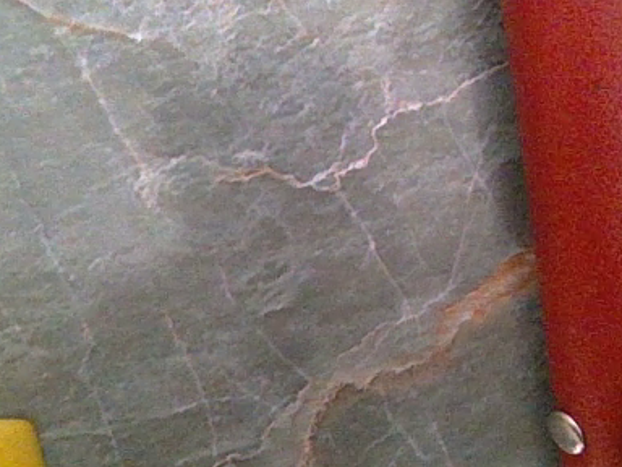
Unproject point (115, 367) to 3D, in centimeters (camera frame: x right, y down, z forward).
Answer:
(-2.9, 2.0, 9.6)

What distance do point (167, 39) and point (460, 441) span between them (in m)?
0.076

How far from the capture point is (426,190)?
9.6cm

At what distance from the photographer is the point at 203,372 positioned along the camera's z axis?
9.8 centimetres

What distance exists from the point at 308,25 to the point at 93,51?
31 mm

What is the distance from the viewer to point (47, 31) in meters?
0.088

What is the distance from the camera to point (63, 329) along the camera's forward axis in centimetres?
9.5

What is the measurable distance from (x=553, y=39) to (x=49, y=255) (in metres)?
0.075

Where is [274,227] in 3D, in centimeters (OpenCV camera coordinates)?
(-0.5, -0.1, 9.5)

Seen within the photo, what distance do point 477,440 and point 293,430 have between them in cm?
3.0

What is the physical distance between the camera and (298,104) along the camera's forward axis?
0.092 meters

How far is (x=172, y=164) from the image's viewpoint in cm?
9.2

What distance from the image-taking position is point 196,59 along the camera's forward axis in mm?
90

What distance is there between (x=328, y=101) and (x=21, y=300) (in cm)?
5.3

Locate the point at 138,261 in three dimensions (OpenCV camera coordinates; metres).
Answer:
(-0.025, 0.004, 0.094)

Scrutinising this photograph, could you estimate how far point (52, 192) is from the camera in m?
0.091

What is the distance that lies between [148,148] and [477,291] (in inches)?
2.13

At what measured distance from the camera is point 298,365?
3.89 inches
